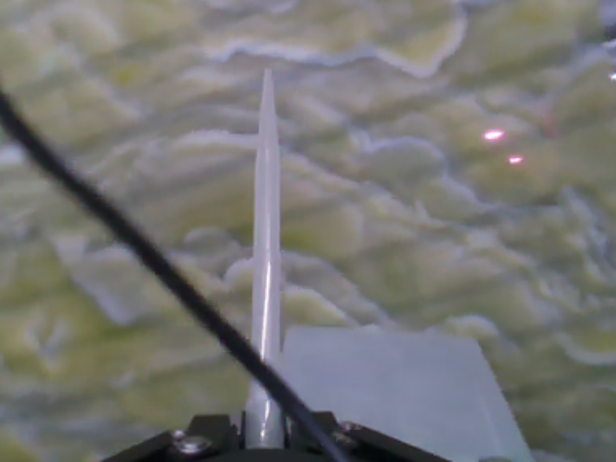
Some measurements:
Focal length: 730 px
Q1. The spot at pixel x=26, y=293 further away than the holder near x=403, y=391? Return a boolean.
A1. true

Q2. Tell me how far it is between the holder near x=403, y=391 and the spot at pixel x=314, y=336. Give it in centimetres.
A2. 7.4 centimetres

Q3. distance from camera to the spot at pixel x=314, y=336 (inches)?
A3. 17.4 inches

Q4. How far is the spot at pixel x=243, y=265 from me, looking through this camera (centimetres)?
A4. 43.8 centimetres

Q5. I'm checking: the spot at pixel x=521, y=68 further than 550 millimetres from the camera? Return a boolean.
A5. false

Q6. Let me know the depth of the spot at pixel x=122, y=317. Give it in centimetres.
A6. 45.5 centimetres

